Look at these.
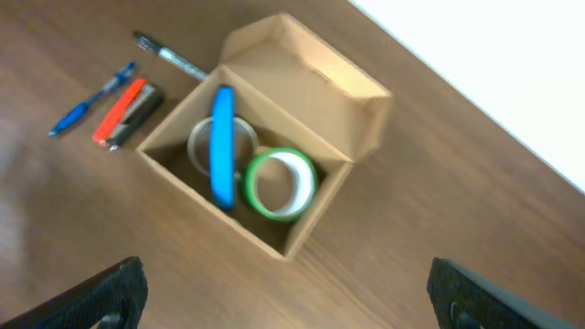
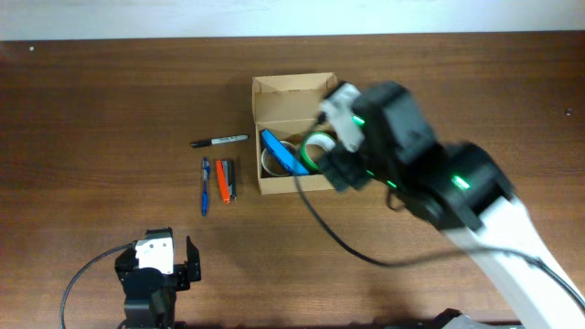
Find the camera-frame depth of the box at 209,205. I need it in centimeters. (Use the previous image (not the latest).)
Its depth is about 30.4 cm.
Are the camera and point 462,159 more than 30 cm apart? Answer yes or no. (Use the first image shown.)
yes
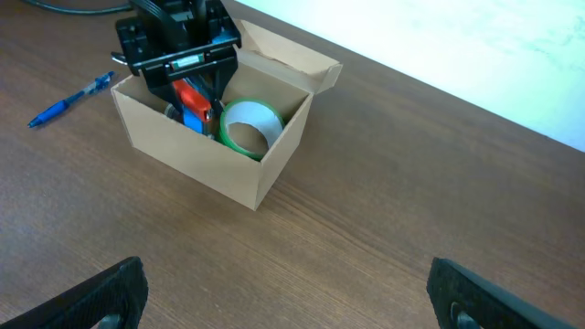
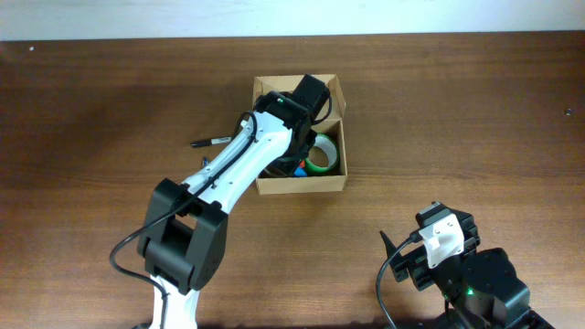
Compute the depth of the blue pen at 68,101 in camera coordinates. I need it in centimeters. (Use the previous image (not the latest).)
About 42.2 cm.
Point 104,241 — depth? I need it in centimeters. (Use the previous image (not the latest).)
Close to 32.4 cm.
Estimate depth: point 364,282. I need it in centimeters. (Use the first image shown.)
Around 41.6 cm.
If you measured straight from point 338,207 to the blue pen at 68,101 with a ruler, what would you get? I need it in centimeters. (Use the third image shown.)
approx 41.3 cm
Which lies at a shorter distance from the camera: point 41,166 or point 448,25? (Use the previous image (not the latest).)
Should be point 41,166.
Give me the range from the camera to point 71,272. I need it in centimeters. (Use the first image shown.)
About 34.6 cm from the camera.
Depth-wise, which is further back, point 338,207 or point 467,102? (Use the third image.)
Point 467,102 lies farther out.
